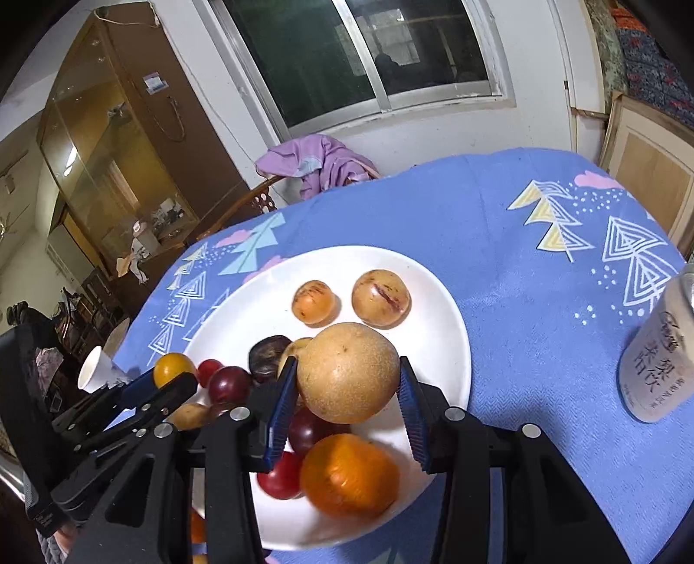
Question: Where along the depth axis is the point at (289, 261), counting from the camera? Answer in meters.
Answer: 0.274 m

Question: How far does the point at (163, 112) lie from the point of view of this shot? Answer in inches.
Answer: 28.8 in

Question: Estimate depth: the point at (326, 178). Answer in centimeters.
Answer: 86.9 cm

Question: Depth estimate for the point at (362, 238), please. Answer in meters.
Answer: 0.307 m

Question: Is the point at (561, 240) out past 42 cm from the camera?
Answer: no

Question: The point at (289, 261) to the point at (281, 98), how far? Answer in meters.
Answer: 1.285 m

